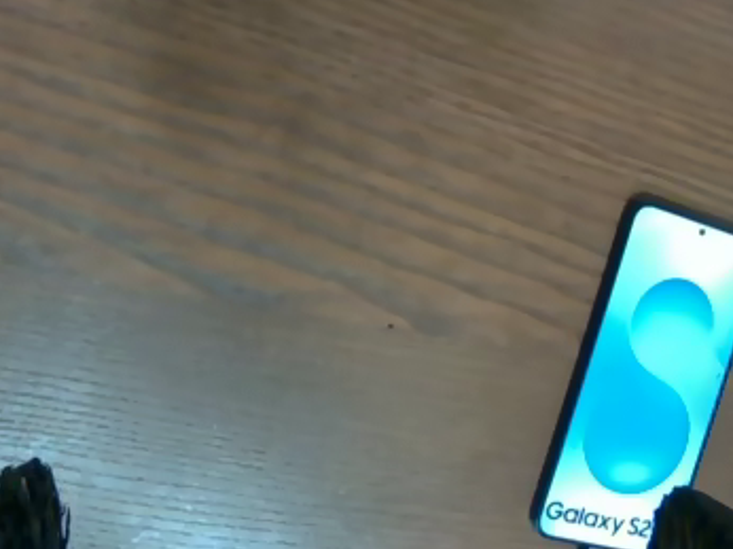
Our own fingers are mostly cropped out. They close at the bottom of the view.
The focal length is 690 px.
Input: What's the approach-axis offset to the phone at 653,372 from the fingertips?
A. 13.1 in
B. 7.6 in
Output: B
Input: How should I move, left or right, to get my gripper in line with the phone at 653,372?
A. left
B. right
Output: B
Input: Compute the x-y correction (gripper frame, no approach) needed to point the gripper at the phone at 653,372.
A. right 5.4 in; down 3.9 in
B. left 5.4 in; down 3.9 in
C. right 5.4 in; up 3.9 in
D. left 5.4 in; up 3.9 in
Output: A
